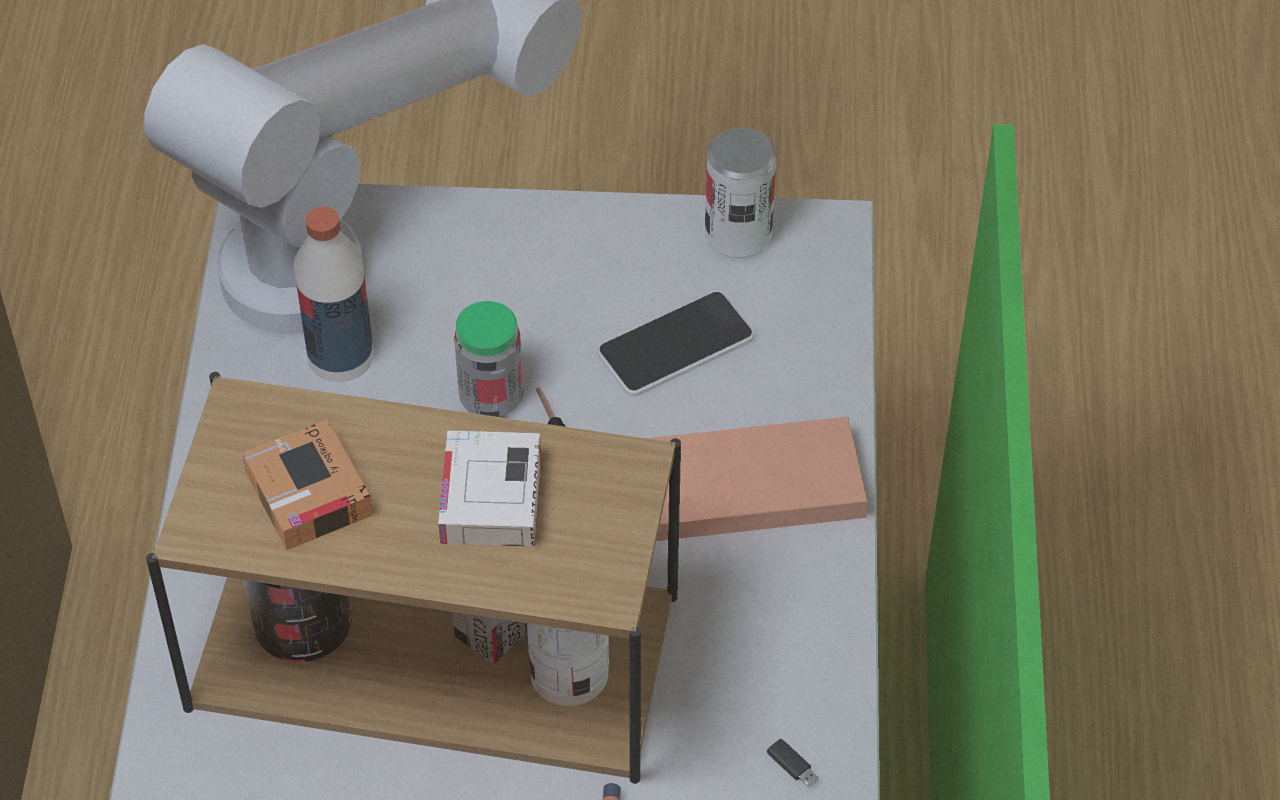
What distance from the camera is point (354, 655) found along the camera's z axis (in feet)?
7.954

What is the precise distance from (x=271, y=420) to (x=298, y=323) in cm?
35.2

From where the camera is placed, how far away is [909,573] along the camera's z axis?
3312 mm

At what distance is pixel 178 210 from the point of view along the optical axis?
144.05 inches

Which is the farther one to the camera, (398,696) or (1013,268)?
(1013,268)

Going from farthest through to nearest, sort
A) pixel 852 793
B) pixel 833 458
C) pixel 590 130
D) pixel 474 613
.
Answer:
pixel 590 130, pixel 833 458, pixel 852 793, pixel 474 613

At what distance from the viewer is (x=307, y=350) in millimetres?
2612

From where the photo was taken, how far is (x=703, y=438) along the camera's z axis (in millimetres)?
2549

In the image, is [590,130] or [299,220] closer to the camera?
[299,220]

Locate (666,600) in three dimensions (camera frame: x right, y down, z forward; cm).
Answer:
(2.3, 17.7, 246.0)

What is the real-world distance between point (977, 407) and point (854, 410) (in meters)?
0.191

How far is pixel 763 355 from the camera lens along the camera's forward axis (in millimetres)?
2644

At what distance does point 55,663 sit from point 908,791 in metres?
0.996

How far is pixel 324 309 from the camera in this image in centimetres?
253.7

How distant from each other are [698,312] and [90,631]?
0.985m

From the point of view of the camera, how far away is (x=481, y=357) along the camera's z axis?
252.4cm

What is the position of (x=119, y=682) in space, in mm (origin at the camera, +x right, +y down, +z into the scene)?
(-602, 327, 3218)

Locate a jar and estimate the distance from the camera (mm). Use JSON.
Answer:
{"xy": [488, 359], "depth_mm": 2524}
